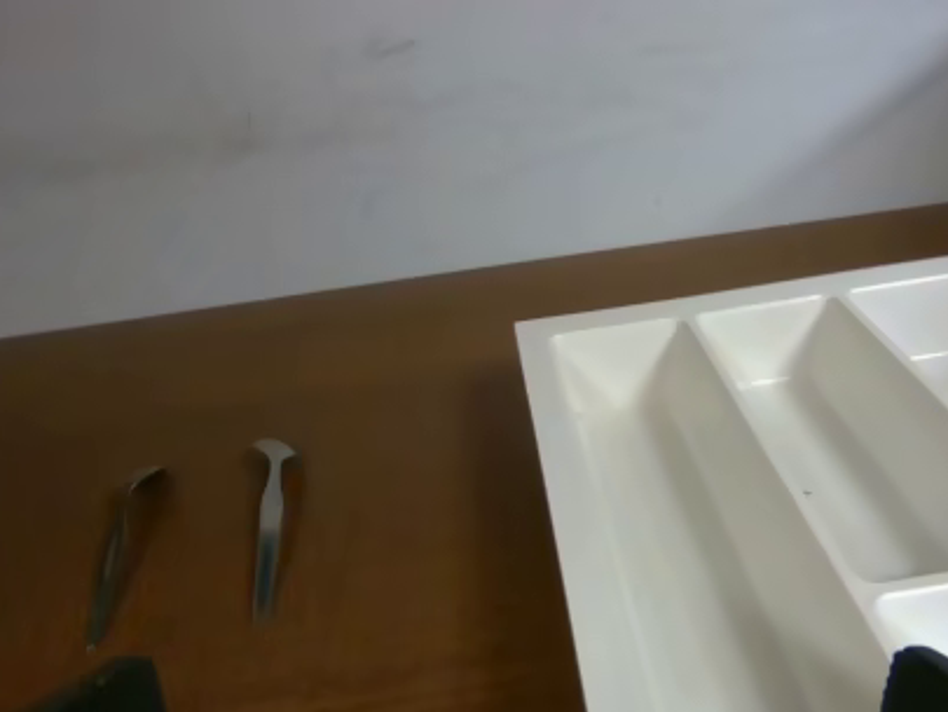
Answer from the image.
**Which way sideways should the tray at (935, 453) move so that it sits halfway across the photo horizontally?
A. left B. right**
A

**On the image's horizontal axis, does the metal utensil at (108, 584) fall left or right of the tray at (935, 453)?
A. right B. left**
B

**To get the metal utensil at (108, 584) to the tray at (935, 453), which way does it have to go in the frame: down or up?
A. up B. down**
A

